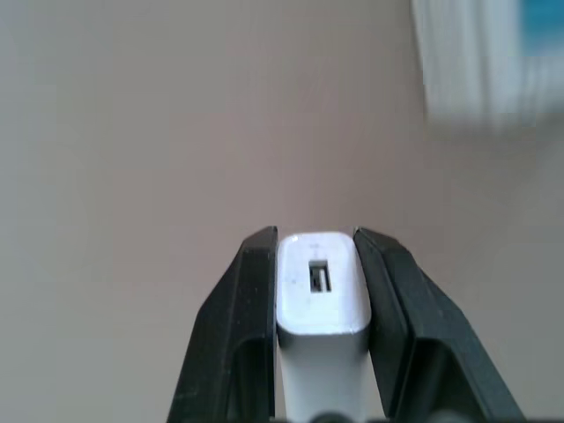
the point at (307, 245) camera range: 10 cm
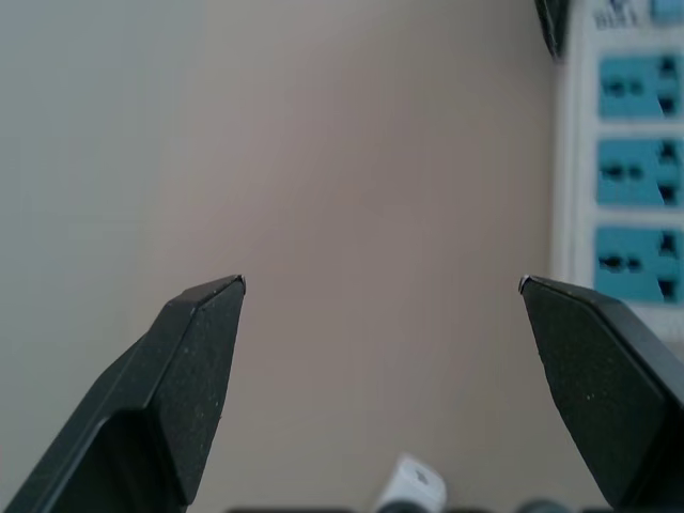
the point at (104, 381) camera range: 6 cm
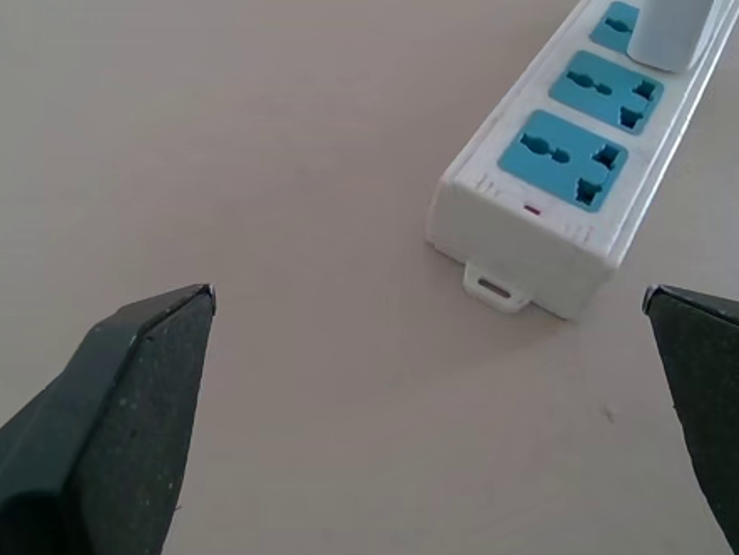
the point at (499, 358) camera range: 21 cm
